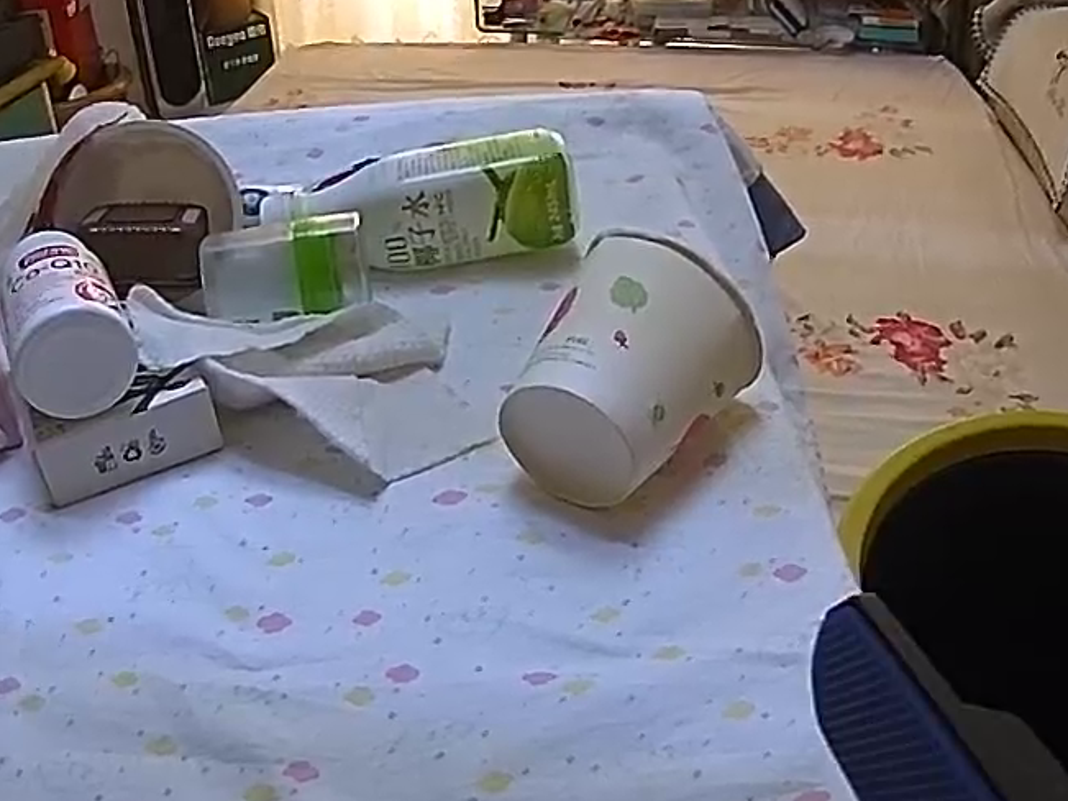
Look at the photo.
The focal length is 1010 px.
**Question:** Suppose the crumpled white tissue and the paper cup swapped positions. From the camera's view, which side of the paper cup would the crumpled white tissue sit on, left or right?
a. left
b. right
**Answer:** b

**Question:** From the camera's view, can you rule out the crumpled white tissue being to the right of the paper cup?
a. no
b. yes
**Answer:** b

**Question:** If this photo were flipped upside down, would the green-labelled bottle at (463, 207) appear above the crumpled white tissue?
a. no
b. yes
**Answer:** a

